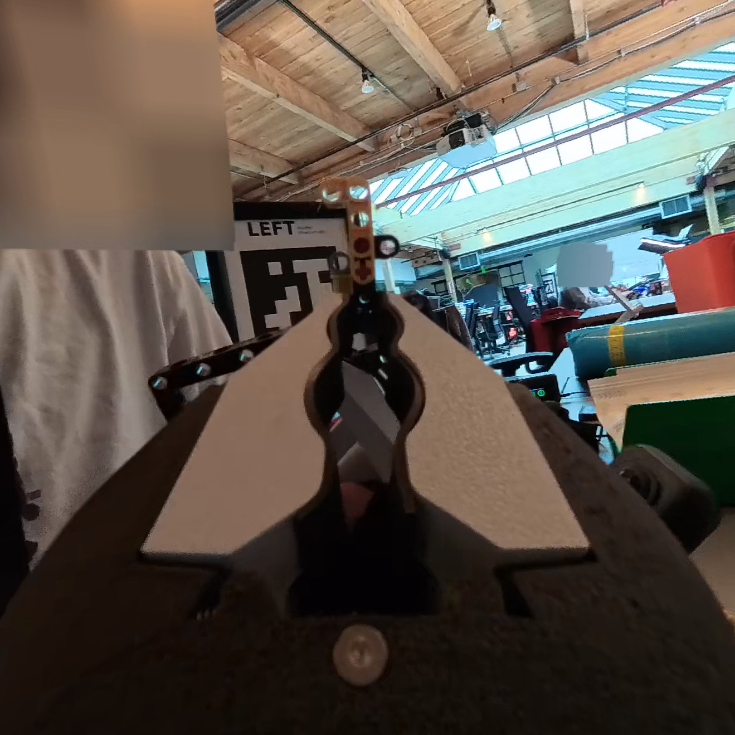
In terms of distance from the camera, by what margin does pixel (371, 436) exceed pixel (443, 456) (mm)? Answer in JSON.
Answer:
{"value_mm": 79}
In terms of distance from the camera, by what margin does pixel (83, 499) exceed pixel (455, 533) (mm)? Answer in JSON.
Answer:
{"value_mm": 212}
In terms of distance from the camera, by what margin does pixel (399, 9) exceed pixel (285, 269) (mm)? Answer in JSON.
Answer:
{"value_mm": 2700}
How far back from the lens is pixel (701, 267) (mm)? Answer in JSON.
Answer:
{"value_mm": 1207}
